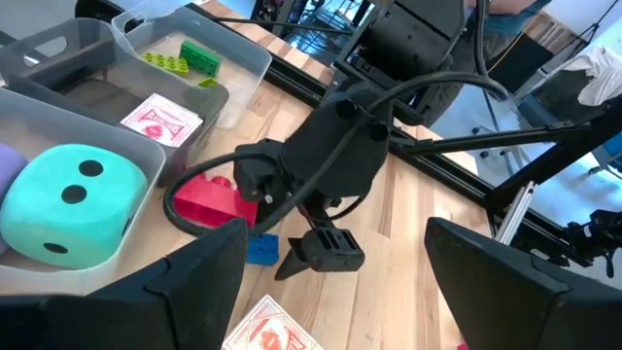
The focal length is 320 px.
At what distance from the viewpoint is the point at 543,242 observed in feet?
2.25

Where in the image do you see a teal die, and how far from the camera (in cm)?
[63,198], 23.4 cm

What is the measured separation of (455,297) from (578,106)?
3.49 meters

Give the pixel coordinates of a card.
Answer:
(163, 122)

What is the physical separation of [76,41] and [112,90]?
2.68 inches

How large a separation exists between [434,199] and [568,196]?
3.34 meters

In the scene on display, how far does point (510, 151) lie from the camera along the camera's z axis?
310.0cm

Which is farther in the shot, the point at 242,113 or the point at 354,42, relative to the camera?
the point at 242,113

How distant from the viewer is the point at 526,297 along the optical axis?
6.4 cm

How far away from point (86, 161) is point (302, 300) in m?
0.26

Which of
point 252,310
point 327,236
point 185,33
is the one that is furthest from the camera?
point 185,33

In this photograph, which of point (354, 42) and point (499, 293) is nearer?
point (499, 293)

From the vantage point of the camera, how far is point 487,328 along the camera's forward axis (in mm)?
77

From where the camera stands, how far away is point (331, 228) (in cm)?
27.9

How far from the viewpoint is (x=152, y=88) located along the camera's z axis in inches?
16.96

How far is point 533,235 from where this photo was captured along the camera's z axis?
68.2cm

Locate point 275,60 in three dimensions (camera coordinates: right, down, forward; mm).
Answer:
(-76, -237, 637)

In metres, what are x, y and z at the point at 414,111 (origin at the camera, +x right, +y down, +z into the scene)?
(0.078, -0.051, 0.242)

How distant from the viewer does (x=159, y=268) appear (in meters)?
0.07
